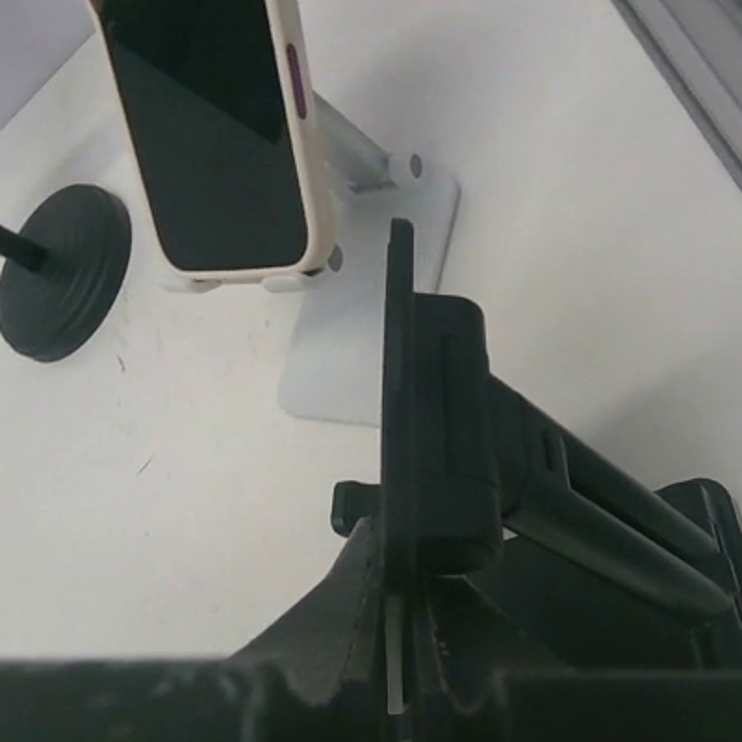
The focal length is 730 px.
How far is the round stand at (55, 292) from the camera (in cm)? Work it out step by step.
Physical size ≈ 10.9 cm
Endpoints: (27, 355), (102, 189)
Size in pixels = √((102 - 27)² + (355 - 189)²) = 182 px
Distance = focal length × physical size / size in pixels = 730 × 10.9 / 182 = 43.7 cm
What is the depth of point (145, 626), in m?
0.333
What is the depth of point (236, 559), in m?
0.314
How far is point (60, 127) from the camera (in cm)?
50.8
